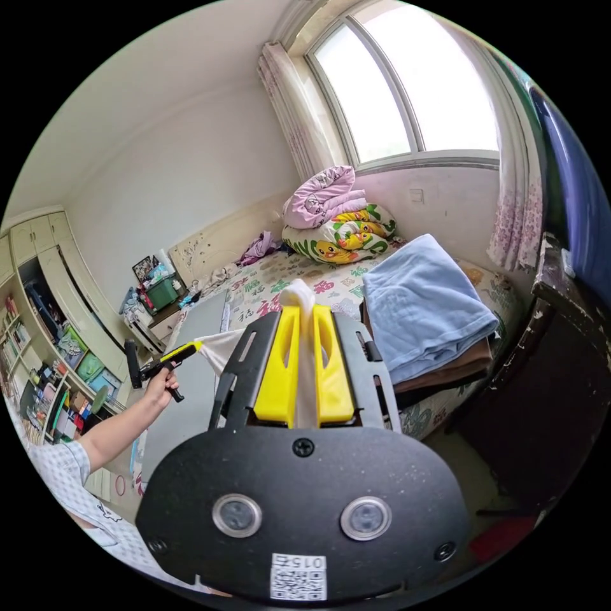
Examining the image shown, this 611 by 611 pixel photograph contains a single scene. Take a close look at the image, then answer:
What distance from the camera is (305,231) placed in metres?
1.388

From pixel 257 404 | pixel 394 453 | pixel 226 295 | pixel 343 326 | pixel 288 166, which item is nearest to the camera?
pixel 394 453

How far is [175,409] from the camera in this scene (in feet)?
2.139

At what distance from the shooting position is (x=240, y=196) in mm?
2074

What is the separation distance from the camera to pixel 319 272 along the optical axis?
1.360m

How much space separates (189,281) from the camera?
2.196 meters

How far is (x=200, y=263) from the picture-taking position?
7.146ft

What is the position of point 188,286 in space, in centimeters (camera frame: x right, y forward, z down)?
(-166.2, 219.3, -32.9)

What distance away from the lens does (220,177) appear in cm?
185.7

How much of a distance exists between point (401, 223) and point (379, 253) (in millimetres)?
386

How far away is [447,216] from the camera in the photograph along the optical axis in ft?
2.892

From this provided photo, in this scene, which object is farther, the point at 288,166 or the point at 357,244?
the point at 288,166

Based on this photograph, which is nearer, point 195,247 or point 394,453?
point 394,453

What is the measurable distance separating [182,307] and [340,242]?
1834 mm

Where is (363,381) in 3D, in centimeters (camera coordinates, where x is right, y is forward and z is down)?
(2.3, 6.9, 3.0)

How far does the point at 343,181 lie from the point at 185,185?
6.871ft

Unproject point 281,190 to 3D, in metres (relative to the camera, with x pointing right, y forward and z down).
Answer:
(-0.367, 2.211, -1.676)

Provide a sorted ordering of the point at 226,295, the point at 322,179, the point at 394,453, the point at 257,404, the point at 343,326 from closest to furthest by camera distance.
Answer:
the point at 394,453 → the point at 257,404 → the point at 343,326 → the point at 322,179 → the point at 226,295

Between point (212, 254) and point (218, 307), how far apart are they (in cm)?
118.1

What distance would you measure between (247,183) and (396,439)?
2.769 meters

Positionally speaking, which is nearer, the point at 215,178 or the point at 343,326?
the point at 343,326

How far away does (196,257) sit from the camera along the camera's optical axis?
84.18 inches

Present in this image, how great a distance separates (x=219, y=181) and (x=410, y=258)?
2.546m
